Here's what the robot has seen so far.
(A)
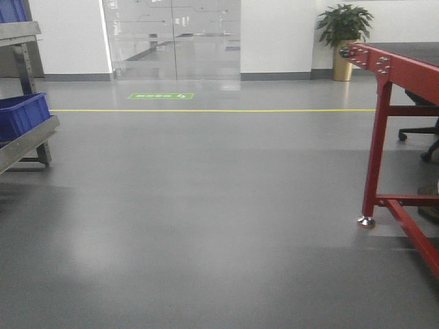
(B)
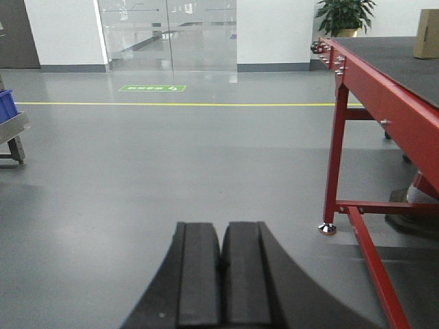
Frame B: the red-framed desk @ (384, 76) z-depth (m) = 0.96
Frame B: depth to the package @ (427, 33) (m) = 1.16
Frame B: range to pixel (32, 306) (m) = 1.22
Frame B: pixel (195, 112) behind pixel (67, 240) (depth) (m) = 1.50
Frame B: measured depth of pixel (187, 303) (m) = 0.09
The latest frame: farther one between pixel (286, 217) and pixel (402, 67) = pixel (286, 217)
